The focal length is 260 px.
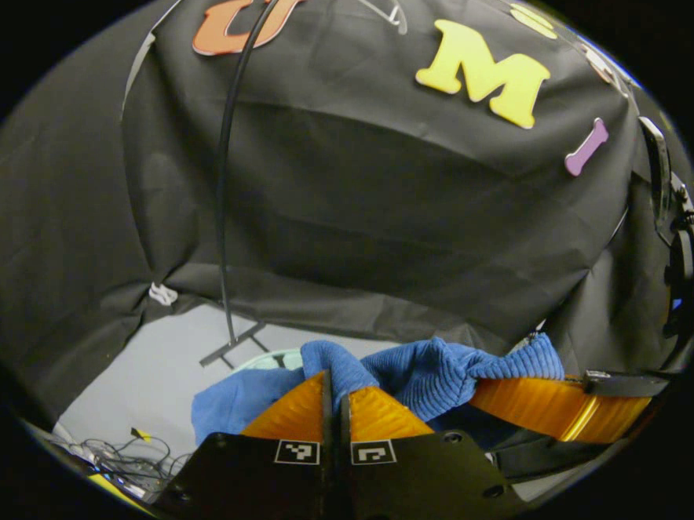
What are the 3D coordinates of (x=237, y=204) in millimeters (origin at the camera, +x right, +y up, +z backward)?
(-299, 176, -627)

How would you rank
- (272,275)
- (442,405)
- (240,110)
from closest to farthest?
(442,405) → (240,110) → (272,275)

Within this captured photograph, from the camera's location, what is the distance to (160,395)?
0.522 metres

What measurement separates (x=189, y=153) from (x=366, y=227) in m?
0.546

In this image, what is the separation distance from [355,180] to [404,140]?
0.529 feet

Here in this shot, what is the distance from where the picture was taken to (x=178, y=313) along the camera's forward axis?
800 millimetres

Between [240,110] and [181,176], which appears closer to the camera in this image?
[240,110]

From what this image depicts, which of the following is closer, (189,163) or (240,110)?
(240,110)

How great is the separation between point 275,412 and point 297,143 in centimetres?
57.3

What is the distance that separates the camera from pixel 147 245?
67.6 centimetres

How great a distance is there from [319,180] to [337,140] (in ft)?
0.400

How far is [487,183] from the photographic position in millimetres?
547

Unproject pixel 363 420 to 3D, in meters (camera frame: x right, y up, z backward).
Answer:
(0.008, -0.077, -0.086)

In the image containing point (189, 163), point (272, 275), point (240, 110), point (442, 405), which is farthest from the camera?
point (272, 275)

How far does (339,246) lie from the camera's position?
717mm

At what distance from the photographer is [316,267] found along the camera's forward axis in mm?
779

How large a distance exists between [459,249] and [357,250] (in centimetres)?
30.8

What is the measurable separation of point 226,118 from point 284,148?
0.631 ft

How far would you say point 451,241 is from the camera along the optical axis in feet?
2.230

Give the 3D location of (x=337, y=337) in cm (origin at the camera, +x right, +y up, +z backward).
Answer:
(-3.6, -33.9, -92.1)

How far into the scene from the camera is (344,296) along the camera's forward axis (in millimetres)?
854

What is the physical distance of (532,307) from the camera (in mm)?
817

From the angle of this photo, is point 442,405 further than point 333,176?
No
